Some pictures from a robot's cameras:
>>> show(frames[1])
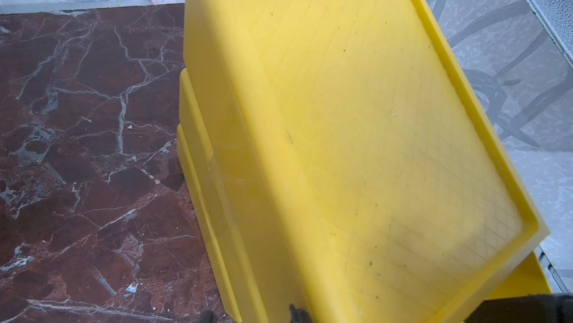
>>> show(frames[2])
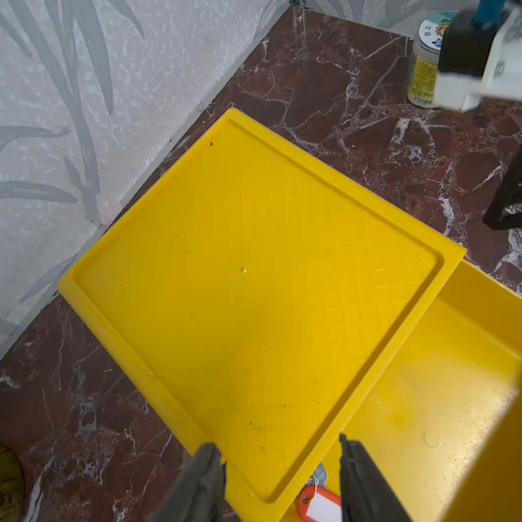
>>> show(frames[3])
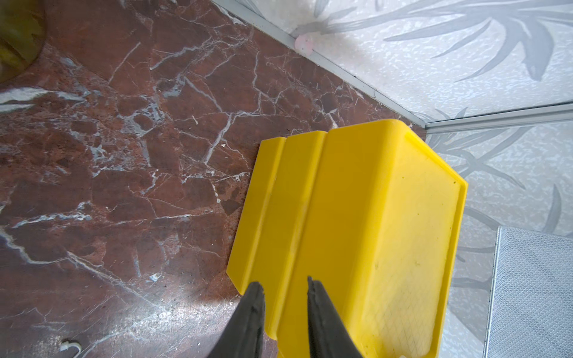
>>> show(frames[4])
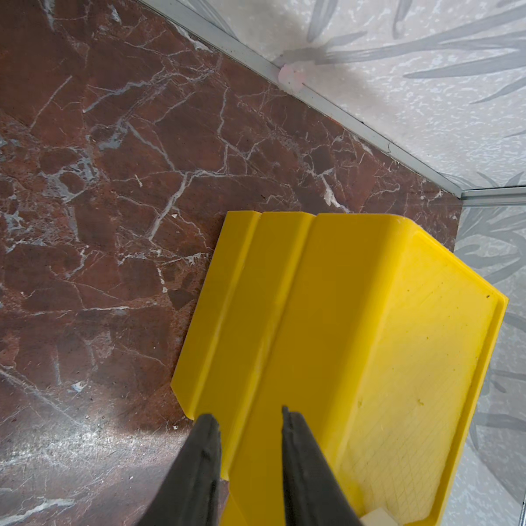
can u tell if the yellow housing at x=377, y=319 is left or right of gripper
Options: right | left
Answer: right
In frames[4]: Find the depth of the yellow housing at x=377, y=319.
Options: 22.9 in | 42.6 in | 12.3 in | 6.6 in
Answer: 6.6 in
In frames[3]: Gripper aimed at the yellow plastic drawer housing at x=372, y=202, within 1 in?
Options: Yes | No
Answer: No
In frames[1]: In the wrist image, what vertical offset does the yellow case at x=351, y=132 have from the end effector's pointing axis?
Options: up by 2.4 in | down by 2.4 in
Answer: up by 2.4 in
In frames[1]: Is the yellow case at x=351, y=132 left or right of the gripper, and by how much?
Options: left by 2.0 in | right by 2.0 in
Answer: right by 2.0 in
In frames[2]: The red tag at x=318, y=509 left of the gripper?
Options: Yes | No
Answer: No
